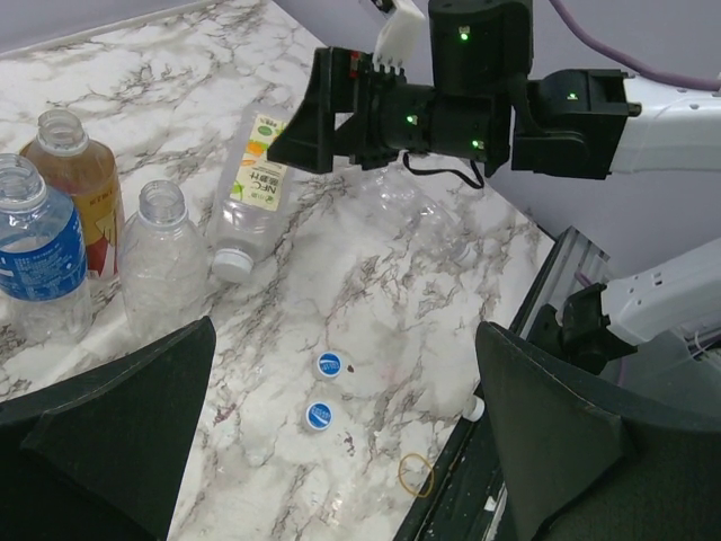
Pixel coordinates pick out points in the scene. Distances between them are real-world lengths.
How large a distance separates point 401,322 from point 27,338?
15.56 inches

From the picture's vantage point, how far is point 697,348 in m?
0.767

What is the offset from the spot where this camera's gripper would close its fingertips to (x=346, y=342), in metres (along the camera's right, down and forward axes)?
(-0.014, 0.059, 0.376)

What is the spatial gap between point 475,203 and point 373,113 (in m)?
0.407

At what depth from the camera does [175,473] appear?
0.118 metres

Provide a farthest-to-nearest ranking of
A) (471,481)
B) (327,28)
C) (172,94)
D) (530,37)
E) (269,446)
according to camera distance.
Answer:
1. (327,28)
2. (172,94)
3. (471,481)
4. (269,446)
5. (530,37)

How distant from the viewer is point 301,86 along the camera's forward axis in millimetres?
722

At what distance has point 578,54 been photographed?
2.109 feet

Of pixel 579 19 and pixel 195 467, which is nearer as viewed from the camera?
pixel 195 467

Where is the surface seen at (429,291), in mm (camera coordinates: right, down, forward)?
(91, 21, 614)

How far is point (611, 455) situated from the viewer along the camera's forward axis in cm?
6.9

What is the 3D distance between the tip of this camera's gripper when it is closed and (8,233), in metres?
0.253

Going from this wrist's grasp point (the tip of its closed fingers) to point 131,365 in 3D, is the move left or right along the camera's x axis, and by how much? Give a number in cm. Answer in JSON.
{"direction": "left", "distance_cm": 4.8}

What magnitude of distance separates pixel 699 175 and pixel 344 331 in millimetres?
581

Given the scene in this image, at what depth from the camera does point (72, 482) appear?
0.253 ft

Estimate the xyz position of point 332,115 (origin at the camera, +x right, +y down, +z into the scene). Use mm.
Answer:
(-26, -135, 371)

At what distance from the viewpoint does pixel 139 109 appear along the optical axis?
575 mm

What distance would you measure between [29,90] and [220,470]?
500mm

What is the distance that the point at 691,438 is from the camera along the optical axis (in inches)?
2.07

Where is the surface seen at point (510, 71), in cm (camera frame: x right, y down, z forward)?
(10.8, -15.0, 32.3)

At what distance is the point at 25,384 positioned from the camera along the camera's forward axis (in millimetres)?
383

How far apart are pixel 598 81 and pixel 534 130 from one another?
0.064m

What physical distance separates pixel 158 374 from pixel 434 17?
0.301 meters

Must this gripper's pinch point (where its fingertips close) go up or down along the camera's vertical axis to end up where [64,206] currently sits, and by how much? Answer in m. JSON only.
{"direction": "up", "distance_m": 0.066}

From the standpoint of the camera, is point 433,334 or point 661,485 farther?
point 433,334

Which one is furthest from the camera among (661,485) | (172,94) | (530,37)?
(172,94)
